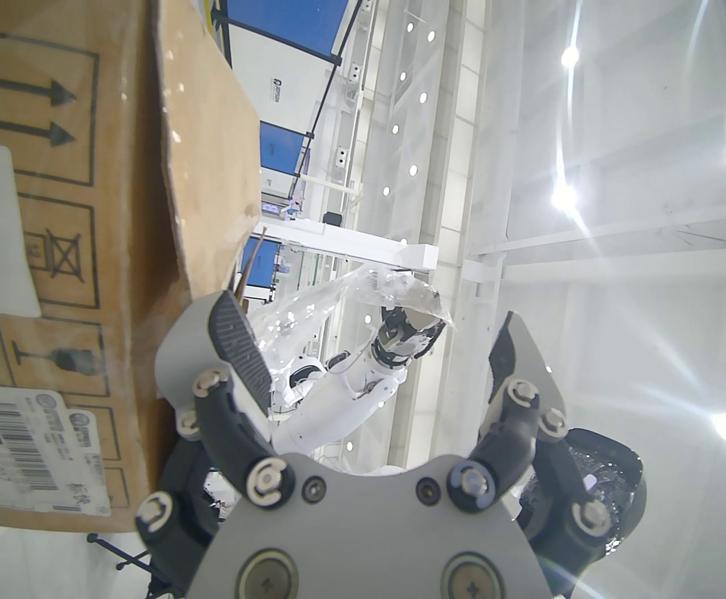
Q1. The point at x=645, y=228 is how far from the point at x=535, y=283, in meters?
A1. ~1.548 m

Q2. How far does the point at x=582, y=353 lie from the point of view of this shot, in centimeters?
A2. ~368.8 cm

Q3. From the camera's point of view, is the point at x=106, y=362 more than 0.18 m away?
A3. no

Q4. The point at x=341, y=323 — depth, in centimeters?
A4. ~734.9 cm

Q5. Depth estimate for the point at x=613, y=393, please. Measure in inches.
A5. ~131.5 in

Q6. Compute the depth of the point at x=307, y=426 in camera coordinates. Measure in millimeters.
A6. ~450 mm

